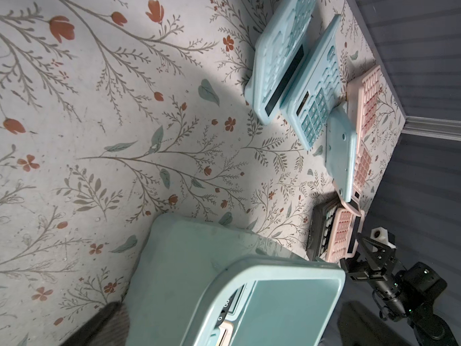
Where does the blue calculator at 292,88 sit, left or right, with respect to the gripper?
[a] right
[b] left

a

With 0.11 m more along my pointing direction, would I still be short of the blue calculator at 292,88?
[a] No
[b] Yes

b

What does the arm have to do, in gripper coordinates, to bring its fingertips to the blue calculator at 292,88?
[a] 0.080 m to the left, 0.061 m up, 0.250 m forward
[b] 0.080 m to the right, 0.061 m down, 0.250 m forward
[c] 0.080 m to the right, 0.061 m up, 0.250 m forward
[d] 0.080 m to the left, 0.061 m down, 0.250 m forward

c

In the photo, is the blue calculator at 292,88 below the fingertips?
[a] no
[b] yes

a

